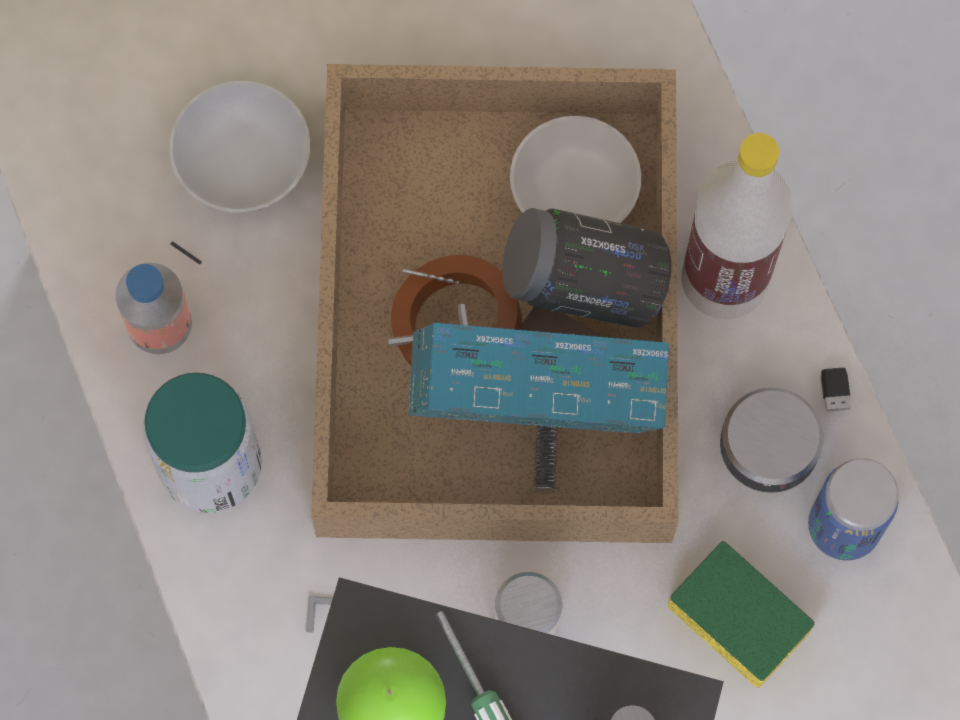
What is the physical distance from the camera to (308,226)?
2.377 m

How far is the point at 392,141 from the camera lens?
2.397 m

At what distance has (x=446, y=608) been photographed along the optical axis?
1984mm

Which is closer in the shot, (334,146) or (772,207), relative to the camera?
(772,207)

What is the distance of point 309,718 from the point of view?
196.0 centimetres

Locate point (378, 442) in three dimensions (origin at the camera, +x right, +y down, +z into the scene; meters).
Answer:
(-0.086, 0.070, 2.317)

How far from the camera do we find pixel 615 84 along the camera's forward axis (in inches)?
92.20

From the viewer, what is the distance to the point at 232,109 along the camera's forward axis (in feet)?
7.863

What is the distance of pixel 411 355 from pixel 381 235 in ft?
0.460

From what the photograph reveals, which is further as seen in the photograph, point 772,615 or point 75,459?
point 75,459

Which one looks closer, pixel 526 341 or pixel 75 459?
pixel 526 341

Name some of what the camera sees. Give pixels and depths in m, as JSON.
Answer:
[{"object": "sponge", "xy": [740, 614], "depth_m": 2.238}, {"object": "bowl", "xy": [576, 169], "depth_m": 2.385}]

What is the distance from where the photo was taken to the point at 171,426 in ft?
7.147

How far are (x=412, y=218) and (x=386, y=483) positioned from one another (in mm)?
240

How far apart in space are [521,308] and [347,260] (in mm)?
157

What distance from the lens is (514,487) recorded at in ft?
7.564

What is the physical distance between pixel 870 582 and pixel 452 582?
0.351 metres

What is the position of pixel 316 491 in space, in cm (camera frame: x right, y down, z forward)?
(-13.4, 10.8, 223.0)
